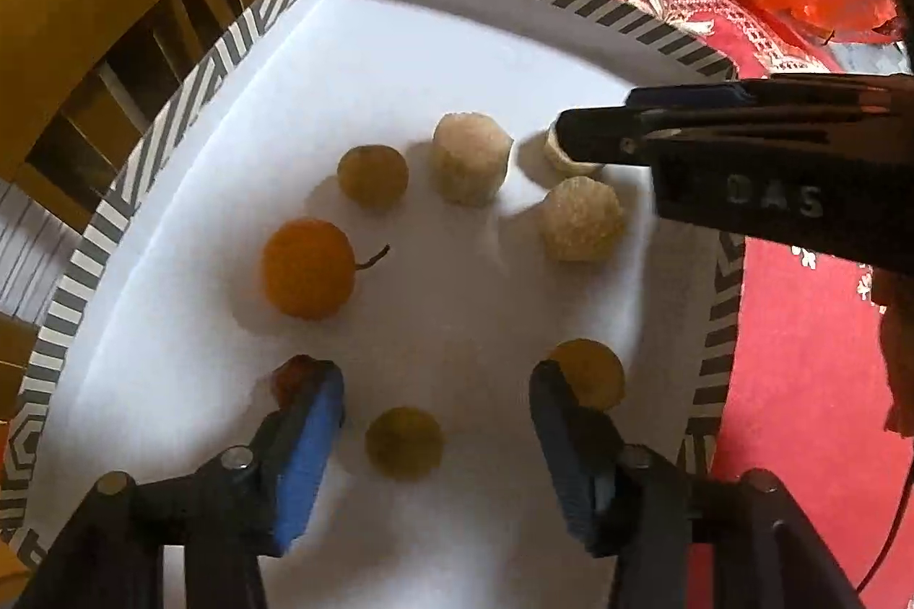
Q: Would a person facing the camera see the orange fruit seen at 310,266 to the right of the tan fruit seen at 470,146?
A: yes
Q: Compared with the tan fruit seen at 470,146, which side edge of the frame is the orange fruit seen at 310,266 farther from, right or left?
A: right
